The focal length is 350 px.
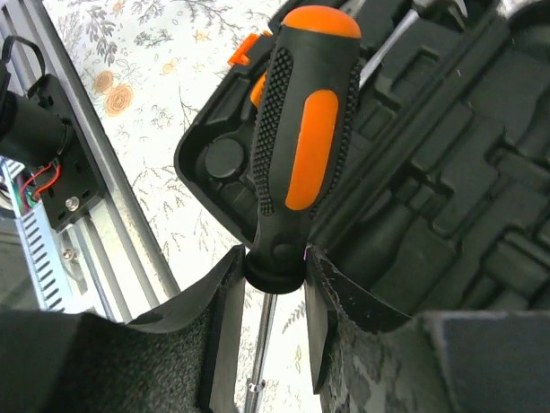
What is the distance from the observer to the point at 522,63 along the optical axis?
0.757 feet

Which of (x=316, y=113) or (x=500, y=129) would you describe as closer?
(x=316, y=113)

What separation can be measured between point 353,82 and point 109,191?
0.32 meters

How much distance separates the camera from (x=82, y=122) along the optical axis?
38.7cm

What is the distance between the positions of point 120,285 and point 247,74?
0.21 m

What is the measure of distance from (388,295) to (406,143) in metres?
0.10

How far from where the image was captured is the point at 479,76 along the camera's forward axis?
0.759ft

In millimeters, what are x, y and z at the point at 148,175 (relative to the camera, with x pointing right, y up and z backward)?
(-121, 30, -337)

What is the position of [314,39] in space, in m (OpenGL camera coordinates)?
(0.010, 0.043, -0.090)

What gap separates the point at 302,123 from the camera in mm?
97

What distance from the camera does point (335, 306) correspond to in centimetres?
8.3

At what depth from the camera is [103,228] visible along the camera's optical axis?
339 mm

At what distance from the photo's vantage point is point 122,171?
1.164 ft

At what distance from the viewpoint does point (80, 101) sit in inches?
15.66

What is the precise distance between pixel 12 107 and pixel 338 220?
0.32 m

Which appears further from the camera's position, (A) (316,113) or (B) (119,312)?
(B) (119,312)

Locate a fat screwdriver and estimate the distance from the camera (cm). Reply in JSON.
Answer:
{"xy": [301, 126], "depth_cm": 9.7}

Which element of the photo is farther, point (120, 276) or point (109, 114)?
point (109, 114)
